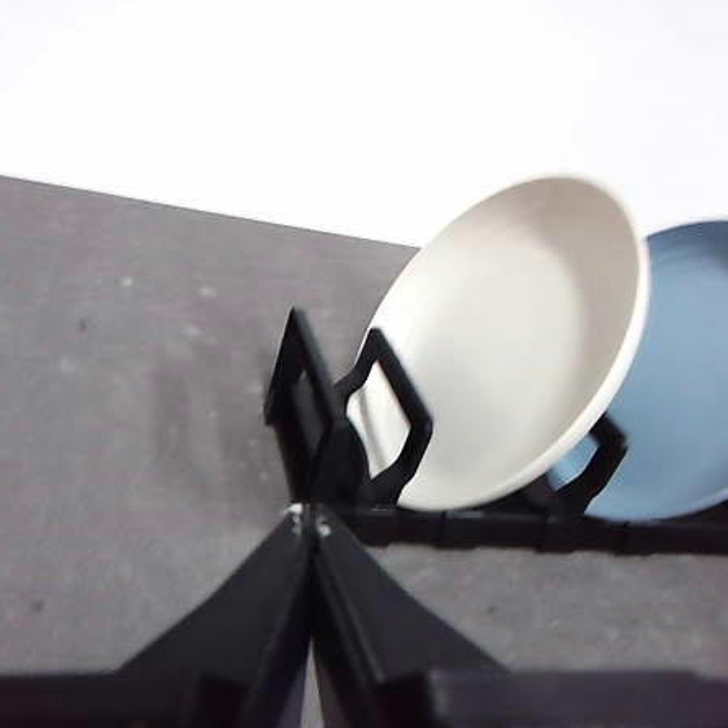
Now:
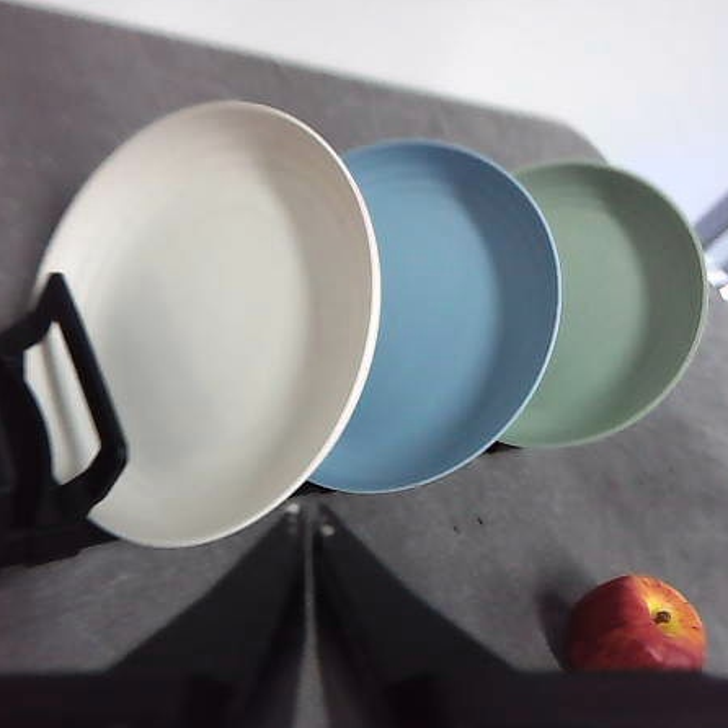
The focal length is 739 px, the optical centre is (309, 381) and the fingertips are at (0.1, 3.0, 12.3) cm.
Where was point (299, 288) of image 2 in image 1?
[577, 314]
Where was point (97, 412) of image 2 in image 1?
[408, 406]
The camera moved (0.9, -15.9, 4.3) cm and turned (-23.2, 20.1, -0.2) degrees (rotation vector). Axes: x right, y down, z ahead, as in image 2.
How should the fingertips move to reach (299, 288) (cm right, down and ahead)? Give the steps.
In image 1: (577, 314)
Lens distortion: small
With the camera's turn undone = (577, 314) rotated by (23.2, -20.1, 0.2) degrees = (320, -5)
Parallax in y = -5 - 288 = -293 px
Pixels from centre = -5 - 381 = -386 px
Depth = (focal length × move down - pixels from centre × move ahead) / parallax = (739 × (-15.9) - (-386) × 4.3) / (-293) = (-11750.1 - (-1659.8)) / (-293) = -10090.3 / (-293) = 34.4 cm
Right of the camera = (x - centre x) × depth / focal length = (299 - 309) × 34.4 / 739 = -0.5 cm
Down from the camera = (y - centre y) × depth / focal length = (288 - 381) × 34.4 / 739 = -4.3 cm
From the fingertips = (right, down, depth) - fingertips = (-0.5, -4.3, 34.4) - (0.1, 3.0, 12.3) = (-0.6, -7.3, 22.1) cm
Would the fingertips close on that exact spot? no
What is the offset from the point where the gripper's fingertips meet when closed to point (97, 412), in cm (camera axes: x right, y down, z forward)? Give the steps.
In image 1: (408, 406)
Lens distortion: small
With the camera's turn undone = (408, 406) rotated by (23.2, -20.1, 0.2) degrees = (140, 88)
Parallax in y = 88 - 412 = -324 px
Pixels from centre = 88 - 381 = -293 px
Depth = (focal length × move down - pixels from centre × move ahead) / parallax = (739 × (-15.9) - (-293) × 4.3) / (-324) = (-11750.1 - (-1259.9)) / (-324) = -10490.2 / (-324) = 32.4 cm
Right of the camera = (x - centre x) × depth / focal length = (97 - 309) × 32.4 / 739 = -9.3 cm
Down from the camera = (y - centre y) × depth / focal length = (412 - 381) × 32.4 / 739 = 1.4 cm
From the fingertips = (right, down, depth) - fingertips = (-9.3, 1.4, 32.4) - (0.1, 3.0, 12.3) = (-9.4, -1.6, 20.1) cm
Would the fingertips close on that exact spot? no
